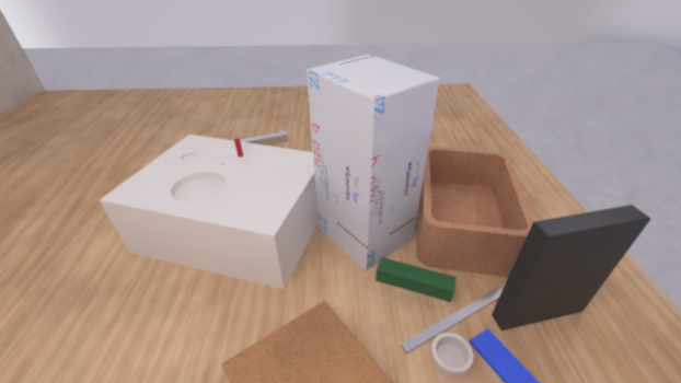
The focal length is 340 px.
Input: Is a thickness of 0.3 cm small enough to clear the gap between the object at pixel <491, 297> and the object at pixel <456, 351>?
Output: yes
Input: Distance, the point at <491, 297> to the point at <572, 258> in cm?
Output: 9.4 cm
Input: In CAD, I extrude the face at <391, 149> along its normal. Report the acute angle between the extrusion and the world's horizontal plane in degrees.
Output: 0°
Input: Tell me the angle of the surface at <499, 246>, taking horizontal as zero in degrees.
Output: 90°
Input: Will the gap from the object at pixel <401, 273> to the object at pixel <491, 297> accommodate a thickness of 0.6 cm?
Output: yes
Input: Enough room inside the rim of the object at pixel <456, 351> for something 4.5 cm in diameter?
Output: no
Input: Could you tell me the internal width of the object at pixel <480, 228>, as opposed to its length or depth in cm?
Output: 9.2 cm
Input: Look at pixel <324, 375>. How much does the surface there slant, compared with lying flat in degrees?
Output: 0°
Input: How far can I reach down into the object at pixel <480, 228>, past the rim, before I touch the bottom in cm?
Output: 5.1 cm
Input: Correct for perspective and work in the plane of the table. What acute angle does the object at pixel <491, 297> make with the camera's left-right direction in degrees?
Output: 29°
